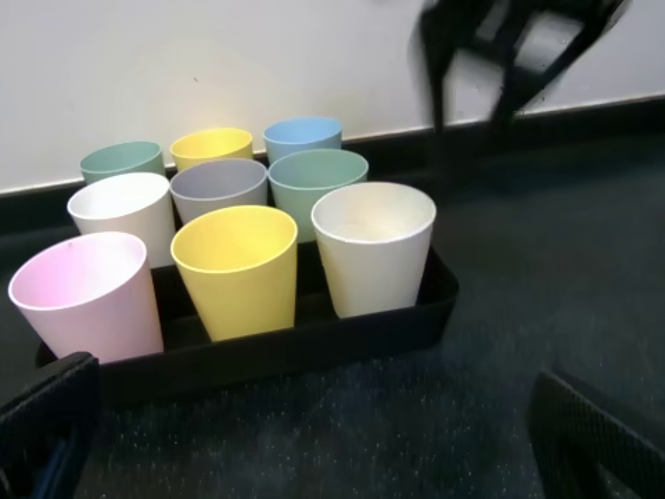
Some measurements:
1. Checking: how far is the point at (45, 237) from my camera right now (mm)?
Depth: 465 millimetres.
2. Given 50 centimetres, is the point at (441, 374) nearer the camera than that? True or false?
true
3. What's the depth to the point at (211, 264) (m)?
0.301 metres.
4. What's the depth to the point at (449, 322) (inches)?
About 13.2 inches from the camera.
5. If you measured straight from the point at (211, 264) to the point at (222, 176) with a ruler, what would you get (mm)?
Approximately 110 millimetres.
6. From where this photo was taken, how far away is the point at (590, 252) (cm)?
About 39.4 centimetres from the camera.
